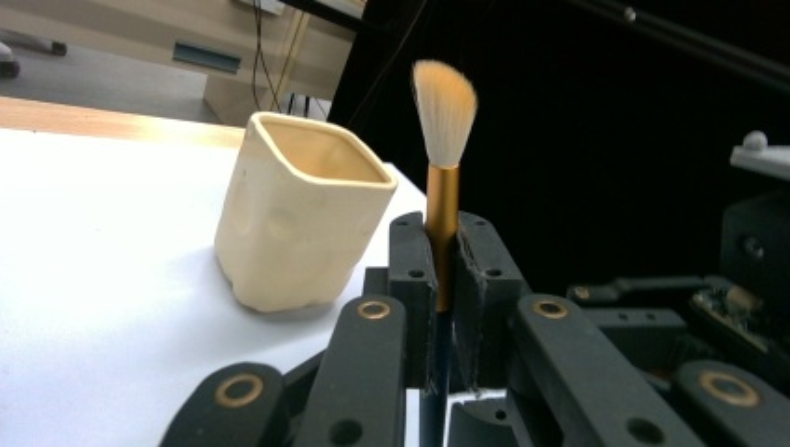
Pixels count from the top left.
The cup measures 96 millimetres across.
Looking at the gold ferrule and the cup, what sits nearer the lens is the gold ferrule.
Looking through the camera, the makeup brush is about 87 millimetres away.
